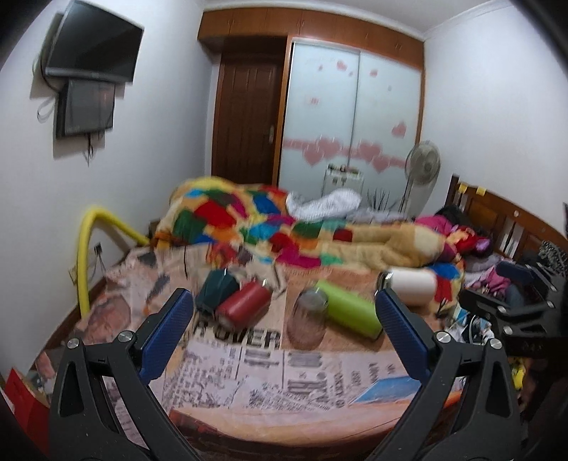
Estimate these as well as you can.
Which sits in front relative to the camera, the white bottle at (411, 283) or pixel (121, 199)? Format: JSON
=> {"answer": "white bottle at (411, 283)"}
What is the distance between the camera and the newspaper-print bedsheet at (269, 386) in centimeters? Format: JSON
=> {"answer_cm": 27.1}
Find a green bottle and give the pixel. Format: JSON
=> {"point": [350, 312]}
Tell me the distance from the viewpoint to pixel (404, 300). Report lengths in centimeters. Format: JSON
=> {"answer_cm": 41.2}
